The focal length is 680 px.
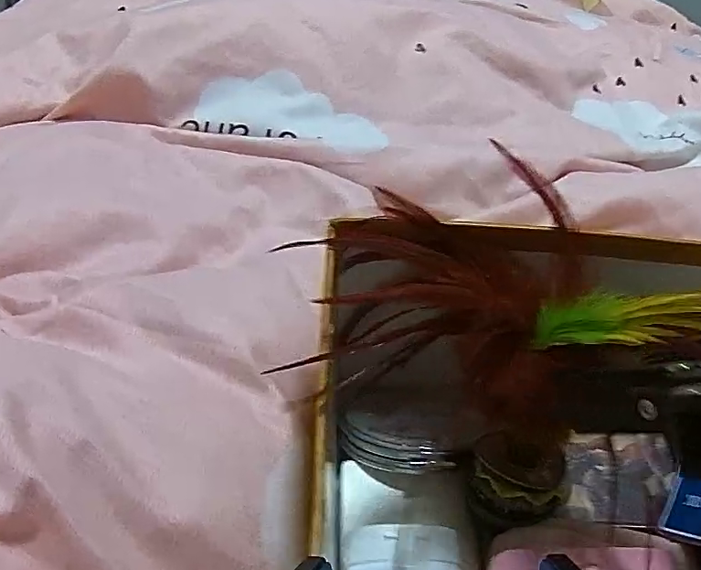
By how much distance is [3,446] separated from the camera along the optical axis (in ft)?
0.606

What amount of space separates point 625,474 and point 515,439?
0.066m

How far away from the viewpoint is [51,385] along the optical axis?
0.218 metres

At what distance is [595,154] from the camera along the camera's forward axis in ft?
1.693

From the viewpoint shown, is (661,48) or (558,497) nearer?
(558,497)

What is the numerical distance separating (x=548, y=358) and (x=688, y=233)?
30.8cm

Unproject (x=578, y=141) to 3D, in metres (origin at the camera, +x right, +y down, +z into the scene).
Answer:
(0.180, -0.121, 0.523)

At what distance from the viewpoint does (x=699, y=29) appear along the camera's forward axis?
105.0cm

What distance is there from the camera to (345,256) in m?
0.260

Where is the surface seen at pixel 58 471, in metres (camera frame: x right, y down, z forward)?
(-0.093, 0.054, 0.195)

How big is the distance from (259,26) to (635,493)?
1.365 feet

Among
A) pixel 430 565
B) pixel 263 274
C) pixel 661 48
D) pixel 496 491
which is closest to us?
pixel 430 565

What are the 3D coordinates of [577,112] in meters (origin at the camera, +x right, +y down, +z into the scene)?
(0.199, -0.162, 0.585)

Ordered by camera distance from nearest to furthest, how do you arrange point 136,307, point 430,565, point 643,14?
point 430,565 < point 136,307 < point 643,14

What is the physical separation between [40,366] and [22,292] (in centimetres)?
8.0

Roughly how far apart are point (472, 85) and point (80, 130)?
0.298 metres

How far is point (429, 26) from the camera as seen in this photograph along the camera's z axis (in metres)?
0.548

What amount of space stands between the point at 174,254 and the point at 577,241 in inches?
7.63

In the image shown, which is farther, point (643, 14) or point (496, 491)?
point (643, 14)

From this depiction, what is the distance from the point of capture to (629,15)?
1.020 m

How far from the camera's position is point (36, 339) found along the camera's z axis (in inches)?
9.98

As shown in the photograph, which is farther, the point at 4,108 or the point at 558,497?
the point at 4,108

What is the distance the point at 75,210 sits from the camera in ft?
1.120
